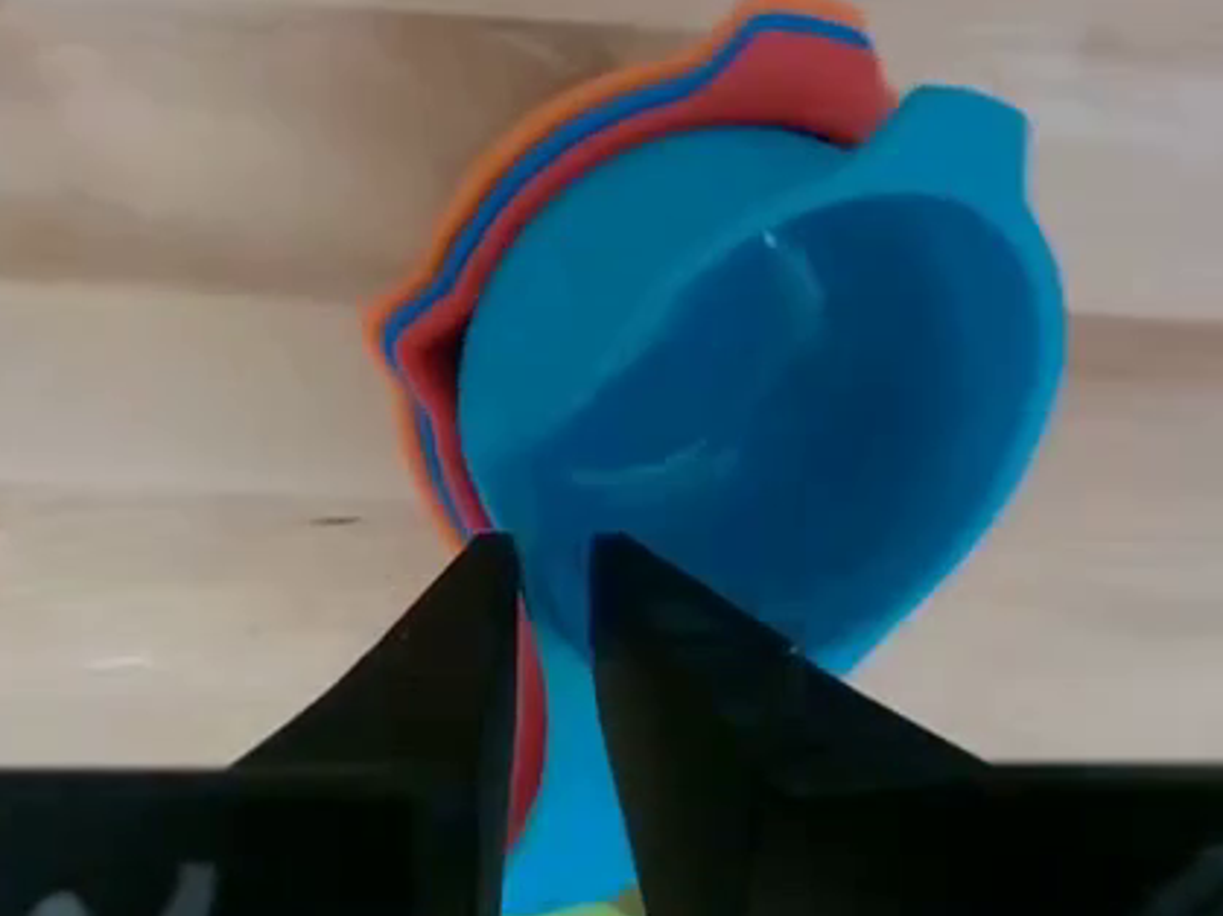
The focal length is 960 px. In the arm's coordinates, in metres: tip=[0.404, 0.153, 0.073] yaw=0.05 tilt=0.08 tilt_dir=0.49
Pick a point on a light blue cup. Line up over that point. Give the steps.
Light blue cup: at (760, 366)
Where the gripper would land: (494, 365)
Gap right in the picture: about 0.033 m
Gap up in the picture: about 0.014 m
Picture right, in the arm's axes = (cos(yaw), sin(yaw)) = (cos(0.05), sin(0.05)) = (0.999, 0.050)
Picture up, in the arm's axes = (-sin(yaw), cos(yaw)) = (-0.050, 0.999)
Move = gap right * picture right + gap up * picture up = 0.033 * (0.999, 0.050) + 0.014 * (-0.050, 0.999) = (0.032, 0.016) m
New position = tip + move = (0.404, 0.153) + (0.032, 0.016) = (0.436, 0.169) m
Length of the move = sqrt(0.032^2 + 0.016^2) = 0.036 m
Already lined up (within 0.02 m)? 0.036 >= 0.02, so no
